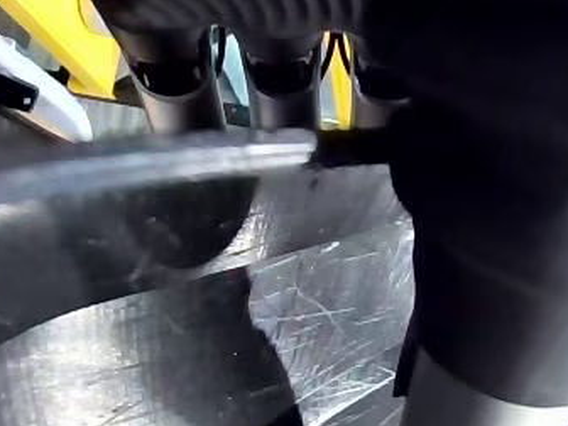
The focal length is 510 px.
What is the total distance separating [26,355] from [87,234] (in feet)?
0.111

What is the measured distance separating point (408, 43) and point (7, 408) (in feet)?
0.376

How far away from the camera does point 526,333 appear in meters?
0.077

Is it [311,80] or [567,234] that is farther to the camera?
[311,80]

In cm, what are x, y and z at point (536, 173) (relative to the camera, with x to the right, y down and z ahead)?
(3.3, -0.6, 6.4)

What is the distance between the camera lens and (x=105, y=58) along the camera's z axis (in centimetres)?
112.2

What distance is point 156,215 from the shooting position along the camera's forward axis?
0.119 meters

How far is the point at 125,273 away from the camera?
123 millimetres

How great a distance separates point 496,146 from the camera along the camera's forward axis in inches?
2.60

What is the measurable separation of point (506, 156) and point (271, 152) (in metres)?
0.067

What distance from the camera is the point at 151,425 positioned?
0.460 ft

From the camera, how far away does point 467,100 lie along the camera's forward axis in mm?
65

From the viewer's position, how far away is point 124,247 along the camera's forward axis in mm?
119

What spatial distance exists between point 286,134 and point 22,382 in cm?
8.1

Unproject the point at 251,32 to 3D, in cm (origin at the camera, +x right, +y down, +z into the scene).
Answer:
(-0.6, -3.4, 10.6)

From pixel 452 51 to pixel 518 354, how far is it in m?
0.051

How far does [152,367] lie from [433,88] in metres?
0.101

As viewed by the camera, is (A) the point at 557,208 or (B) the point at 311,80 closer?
(A) the point at 557,208

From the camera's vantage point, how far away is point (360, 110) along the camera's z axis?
131mm

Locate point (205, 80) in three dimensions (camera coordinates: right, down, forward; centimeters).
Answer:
(-1.9, -3.3, 14.1)

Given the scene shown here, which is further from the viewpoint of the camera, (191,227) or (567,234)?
(191,227)
